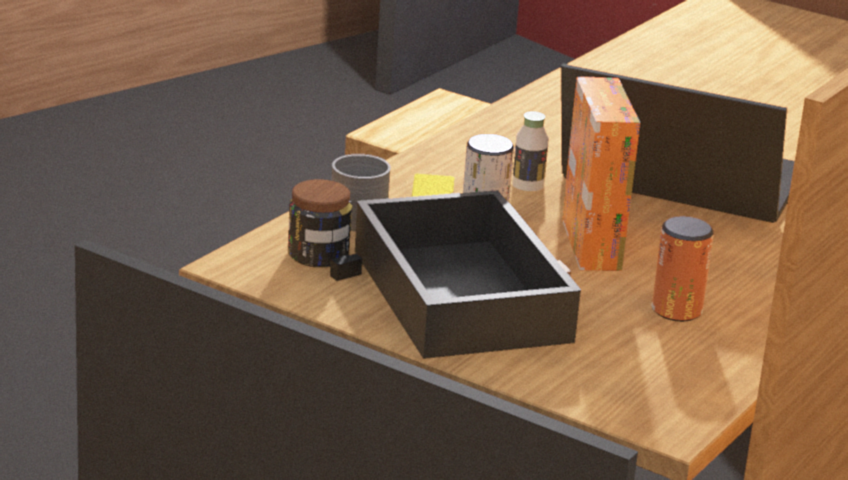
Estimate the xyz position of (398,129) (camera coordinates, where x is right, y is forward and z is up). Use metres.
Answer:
(-0.060, 4.682, 0.262)

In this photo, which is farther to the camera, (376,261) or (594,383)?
(376,261)

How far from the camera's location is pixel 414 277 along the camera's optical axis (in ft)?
7.991

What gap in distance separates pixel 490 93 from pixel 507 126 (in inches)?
99.80

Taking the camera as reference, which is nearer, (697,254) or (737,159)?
(697,254)

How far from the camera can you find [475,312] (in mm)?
2400

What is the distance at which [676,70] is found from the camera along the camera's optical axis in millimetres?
3366

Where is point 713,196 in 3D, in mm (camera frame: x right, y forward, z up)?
(416, 2837, 62)

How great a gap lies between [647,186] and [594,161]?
0.309m

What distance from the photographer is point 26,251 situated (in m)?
4.538

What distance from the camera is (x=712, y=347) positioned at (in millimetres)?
2479

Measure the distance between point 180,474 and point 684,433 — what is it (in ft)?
2.042

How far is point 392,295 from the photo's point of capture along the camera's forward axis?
2507mm

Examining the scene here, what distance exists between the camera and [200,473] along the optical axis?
2.411 metres

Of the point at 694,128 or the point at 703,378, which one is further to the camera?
the point at 694,128

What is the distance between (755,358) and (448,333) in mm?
389

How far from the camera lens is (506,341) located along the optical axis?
2433mm

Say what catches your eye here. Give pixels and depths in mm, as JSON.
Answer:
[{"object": "bottle", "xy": [531, 153], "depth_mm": 2849}, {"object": "laptop", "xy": [699, 146], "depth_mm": 2786}]
